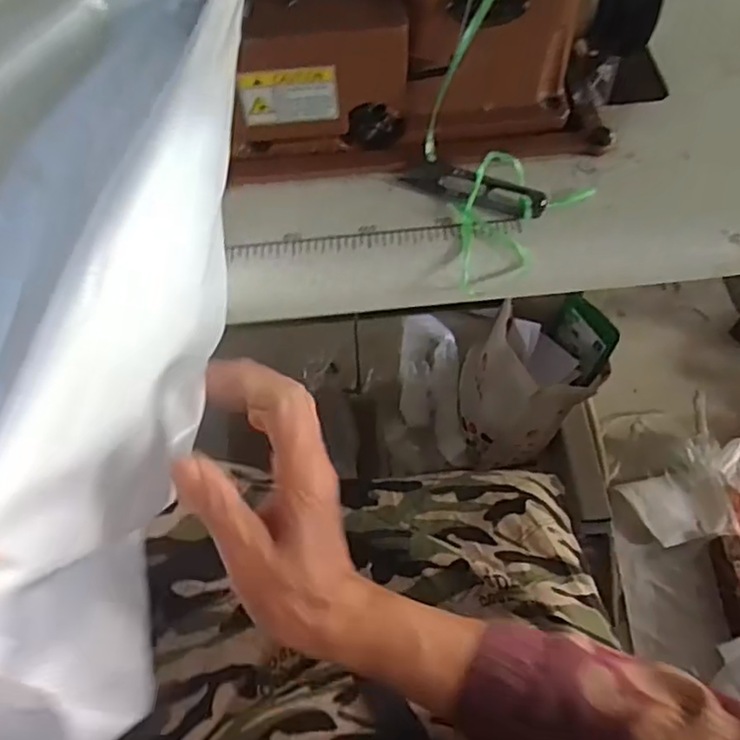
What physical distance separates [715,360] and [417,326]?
57.9 cm

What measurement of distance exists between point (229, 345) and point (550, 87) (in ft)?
2.63

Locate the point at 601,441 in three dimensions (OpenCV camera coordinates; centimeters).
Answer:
(39.6, 12.3, 109.8)

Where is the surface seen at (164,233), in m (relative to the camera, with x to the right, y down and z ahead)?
(-0.103, -0.069, 0.323)

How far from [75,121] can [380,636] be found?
0.35 m

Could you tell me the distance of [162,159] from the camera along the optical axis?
32.9 centimetres

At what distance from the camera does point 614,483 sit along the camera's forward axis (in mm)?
1083

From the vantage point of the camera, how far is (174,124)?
338 millimetres

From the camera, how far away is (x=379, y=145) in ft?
1.54

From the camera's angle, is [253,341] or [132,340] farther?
[253,341]

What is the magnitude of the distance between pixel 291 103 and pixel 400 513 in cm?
37.4

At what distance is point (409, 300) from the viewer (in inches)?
16.99

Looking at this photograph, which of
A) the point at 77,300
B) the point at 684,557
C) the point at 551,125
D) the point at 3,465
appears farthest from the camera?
the point at 684,557

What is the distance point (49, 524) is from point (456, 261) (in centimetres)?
28.2

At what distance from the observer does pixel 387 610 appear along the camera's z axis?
0.32m

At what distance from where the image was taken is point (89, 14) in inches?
16.11

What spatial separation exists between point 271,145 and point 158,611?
364 millimetres

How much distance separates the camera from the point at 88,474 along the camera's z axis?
11.52 inches

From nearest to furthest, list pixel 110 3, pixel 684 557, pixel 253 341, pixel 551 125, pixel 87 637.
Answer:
pixel 87 637 < pixel 110 3 < pixel 551 125 < pixel 684 557 < pixel 253 341

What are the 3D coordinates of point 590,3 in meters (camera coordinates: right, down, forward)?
(0.151, -0.251, 0.440)

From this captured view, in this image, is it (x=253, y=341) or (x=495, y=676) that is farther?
(x=253, y=341)

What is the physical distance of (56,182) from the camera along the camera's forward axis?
0.39m
